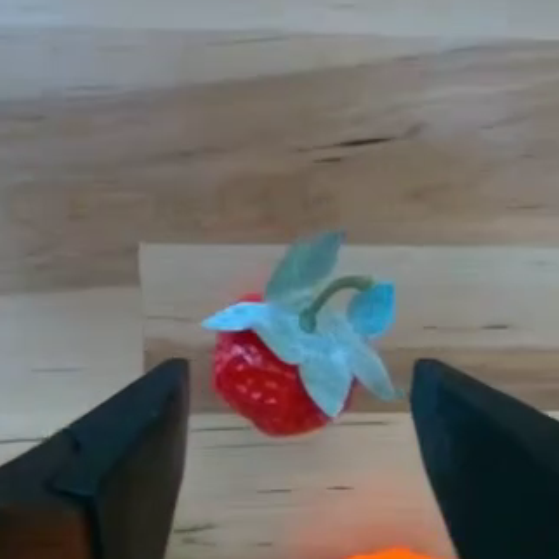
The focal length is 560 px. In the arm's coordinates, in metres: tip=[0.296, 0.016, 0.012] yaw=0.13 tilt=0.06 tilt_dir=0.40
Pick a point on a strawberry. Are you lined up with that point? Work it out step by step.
Strawberry: pixel (283, 358)
Going straight down, the gripper lands at: (313, 388)
Offset right in the image ≈ -0.006 m
Offset up in the image ≈ 0.008 m
Image right, in the arm's axes = (cos(yaw), sin(yaw)) = (cos(0.13), sin(0.13)) = (0.992, 0.130)
Image up, in the arm's axes = (-sin(yaw), cos(yaw)) = (-0.130, 0.992)
Move = offset right × image right + offset up × image up = -0.006 × (0.992, 0.130) + 0.008 × (-0.130, 0.992) = (-0.007, 0.007) m
New position = tip + move = (0.296, 0.016) + (-0.007, 0.007) = (0.289, 0.023) m
Distance to move = √((-0.007)² + 0.007²) = 0.010 m
Lined up (within 0.02 m)? 0.010 < 0.02, so yes
